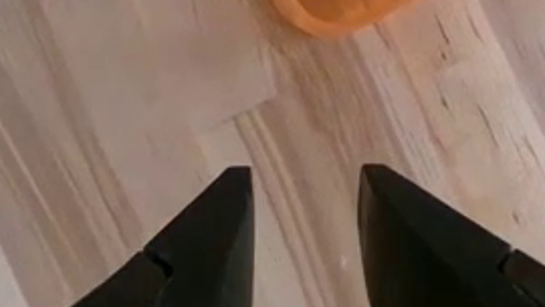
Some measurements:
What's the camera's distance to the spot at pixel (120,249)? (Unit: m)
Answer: 0.272
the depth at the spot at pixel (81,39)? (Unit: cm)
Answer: 26.4
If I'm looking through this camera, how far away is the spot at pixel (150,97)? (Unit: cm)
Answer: 26.8
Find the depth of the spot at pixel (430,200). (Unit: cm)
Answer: 9.3
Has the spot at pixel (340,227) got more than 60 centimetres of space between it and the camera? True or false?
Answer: false
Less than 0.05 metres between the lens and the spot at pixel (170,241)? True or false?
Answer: false
